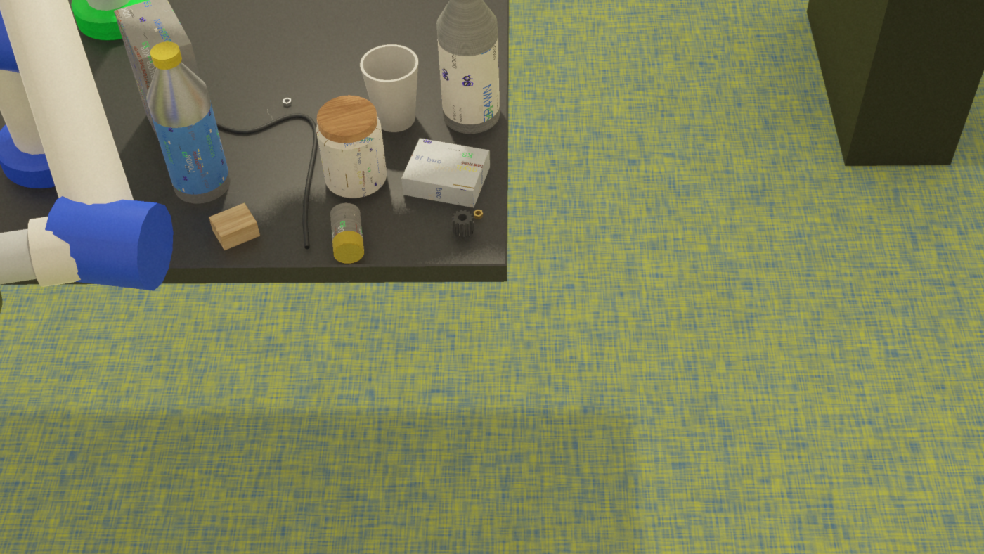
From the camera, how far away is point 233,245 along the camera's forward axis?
1.371m

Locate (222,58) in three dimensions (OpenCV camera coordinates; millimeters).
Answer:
(-345, -280, 1589)

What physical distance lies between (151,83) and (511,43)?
4.831 feet

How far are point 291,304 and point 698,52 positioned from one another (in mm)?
1061

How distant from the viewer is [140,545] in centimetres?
192.2

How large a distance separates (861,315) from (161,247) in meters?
1.372

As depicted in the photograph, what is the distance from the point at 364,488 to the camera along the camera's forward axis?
6.494ft

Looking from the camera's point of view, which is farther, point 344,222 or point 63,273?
point 344,222

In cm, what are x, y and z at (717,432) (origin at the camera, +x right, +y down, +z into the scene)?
(36.9, 25.4, 203.3)

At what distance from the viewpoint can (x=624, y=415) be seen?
2.058 meters

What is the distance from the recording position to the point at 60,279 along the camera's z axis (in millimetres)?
1198

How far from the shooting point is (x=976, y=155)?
8.009 ft

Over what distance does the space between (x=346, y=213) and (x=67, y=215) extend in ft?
0.985

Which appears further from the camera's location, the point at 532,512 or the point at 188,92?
the point at 532,512

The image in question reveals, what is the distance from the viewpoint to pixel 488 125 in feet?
4.868

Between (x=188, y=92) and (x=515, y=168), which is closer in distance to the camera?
(x=188, y=92)

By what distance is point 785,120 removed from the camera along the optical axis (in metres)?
2.521
